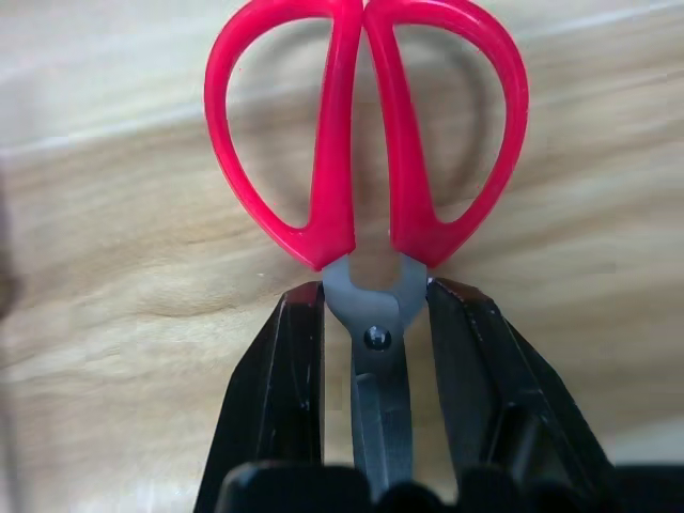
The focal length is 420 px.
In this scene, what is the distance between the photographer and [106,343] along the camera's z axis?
131mm

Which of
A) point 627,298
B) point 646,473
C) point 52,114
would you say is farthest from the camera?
point 52,114

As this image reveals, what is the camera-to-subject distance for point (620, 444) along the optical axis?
4.38 inches

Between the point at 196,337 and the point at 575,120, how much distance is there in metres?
0.137

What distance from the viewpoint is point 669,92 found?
133 millimetres

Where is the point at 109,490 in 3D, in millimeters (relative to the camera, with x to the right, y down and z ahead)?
(-68, 68, 121)

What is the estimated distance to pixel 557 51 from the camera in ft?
0.452

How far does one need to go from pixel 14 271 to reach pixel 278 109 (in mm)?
104

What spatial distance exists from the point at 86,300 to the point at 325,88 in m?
0.100

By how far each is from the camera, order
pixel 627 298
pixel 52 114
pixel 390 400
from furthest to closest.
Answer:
pixel 52 114
pixel 627 298
pixel 390 400

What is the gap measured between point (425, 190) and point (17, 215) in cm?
13.9

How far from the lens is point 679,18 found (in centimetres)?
14.0

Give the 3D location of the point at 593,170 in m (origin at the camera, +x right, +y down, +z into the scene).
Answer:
(0.078, -0.027, 0.128)

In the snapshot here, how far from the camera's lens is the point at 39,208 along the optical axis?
14.4 centimetres

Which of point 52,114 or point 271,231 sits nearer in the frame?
point 271,231

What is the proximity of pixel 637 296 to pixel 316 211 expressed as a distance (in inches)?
3.80

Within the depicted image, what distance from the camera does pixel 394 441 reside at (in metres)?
0.095

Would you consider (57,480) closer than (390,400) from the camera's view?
No

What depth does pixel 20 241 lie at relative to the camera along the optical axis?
0.141 m

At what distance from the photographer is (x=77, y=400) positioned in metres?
0.127

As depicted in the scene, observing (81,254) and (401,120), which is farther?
(81,254)

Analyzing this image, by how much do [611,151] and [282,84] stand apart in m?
0.109

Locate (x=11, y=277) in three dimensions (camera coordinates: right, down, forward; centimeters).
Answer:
(-11.1, 0.6, 13.9)
